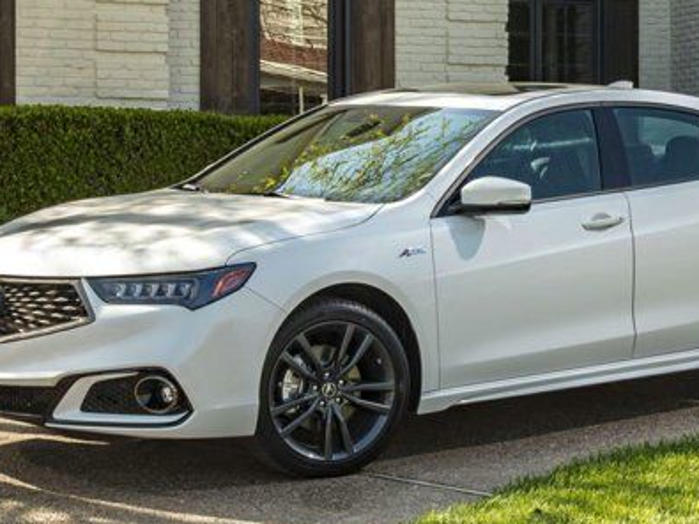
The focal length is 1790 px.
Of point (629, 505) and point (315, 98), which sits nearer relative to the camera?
point (629, 505)

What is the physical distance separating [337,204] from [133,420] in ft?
4.38

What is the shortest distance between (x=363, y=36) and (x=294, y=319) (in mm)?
10432

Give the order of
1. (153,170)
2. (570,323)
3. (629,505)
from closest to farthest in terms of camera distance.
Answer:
(629,505) < (570,323) < (153,170)

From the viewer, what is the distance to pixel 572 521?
19.3ft

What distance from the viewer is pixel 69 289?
21.7ft

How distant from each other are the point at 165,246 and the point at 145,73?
949 cm

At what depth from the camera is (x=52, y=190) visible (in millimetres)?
14577

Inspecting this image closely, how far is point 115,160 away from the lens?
14870mm

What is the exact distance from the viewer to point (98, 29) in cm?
1589

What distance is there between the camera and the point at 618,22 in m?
20.5

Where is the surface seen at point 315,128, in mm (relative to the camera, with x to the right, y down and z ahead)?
(-157, -626, 8392)

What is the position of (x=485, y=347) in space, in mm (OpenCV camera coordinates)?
(560, 353, 7330)

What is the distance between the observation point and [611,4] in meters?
20.5

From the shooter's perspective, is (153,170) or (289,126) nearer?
(289,126)

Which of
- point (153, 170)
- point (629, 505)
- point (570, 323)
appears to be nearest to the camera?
point (629, 505)

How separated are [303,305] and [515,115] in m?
1.57

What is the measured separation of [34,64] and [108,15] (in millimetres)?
790

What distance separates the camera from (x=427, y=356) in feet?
23.4

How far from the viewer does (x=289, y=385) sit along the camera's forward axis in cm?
678

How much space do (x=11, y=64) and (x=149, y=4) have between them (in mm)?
1343

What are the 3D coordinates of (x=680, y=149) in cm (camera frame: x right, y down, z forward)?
(156, -53, 841)

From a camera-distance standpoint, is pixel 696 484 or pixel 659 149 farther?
pixel 659 149
